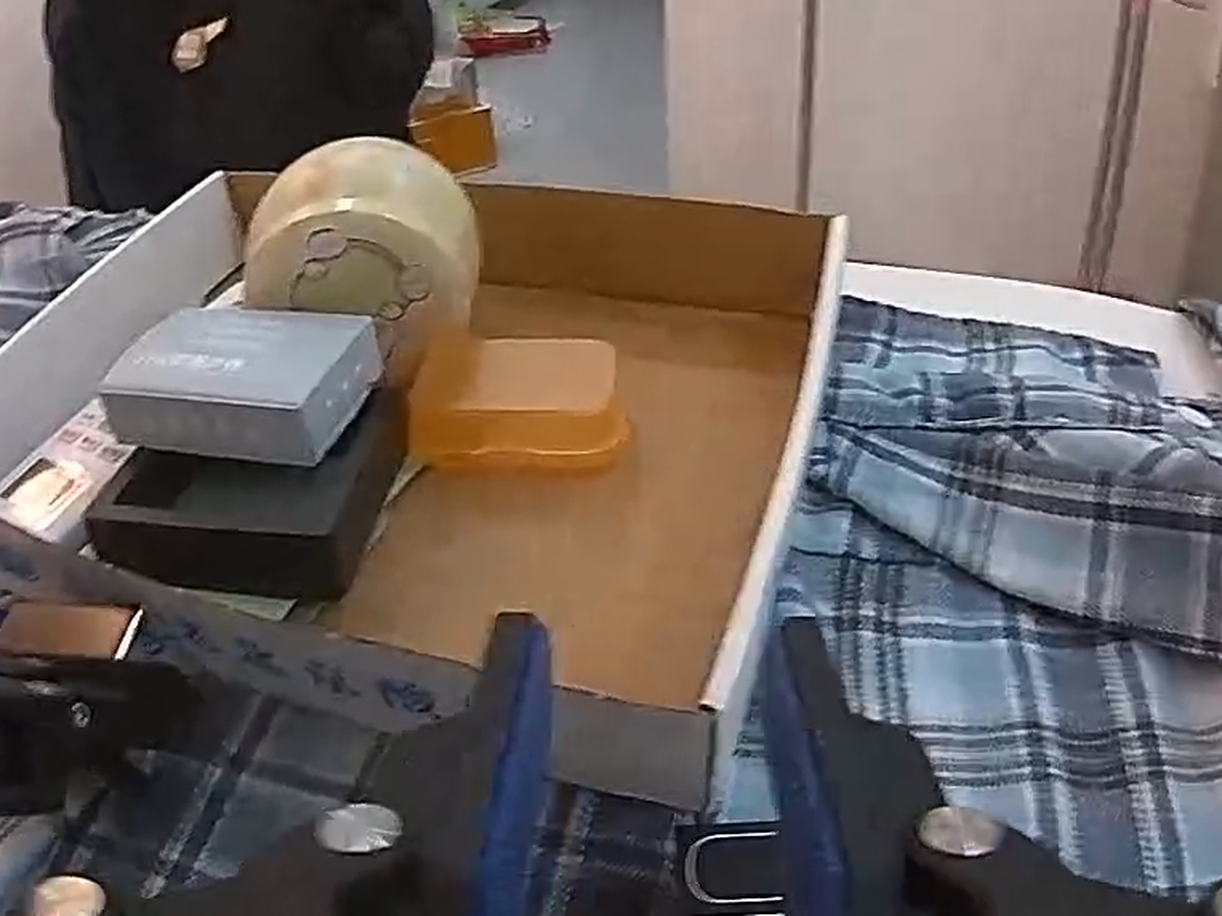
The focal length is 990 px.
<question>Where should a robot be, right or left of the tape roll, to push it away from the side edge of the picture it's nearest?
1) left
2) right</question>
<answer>1</answer>
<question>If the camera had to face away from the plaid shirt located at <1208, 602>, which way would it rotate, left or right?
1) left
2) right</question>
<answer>1</answer>
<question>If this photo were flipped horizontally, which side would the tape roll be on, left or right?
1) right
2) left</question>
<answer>1</answer>
